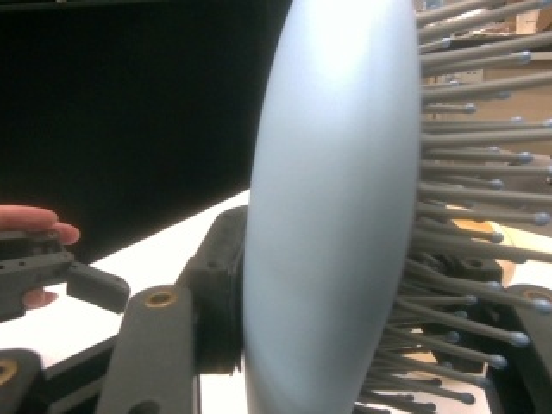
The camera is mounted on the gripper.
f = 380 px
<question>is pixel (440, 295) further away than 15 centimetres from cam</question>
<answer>no</answer>
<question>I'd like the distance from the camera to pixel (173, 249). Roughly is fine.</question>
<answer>roughly 50 centimetres</answer>
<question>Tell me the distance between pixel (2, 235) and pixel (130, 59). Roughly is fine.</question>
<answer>roughly 113 centimetres</answer>
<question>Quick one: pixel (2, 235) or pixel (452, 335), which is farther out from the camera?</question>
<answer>pixel (2, 235)</answer>
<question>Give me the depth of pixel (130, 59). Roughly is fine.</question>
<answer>roughly 120 centimetres</answer>
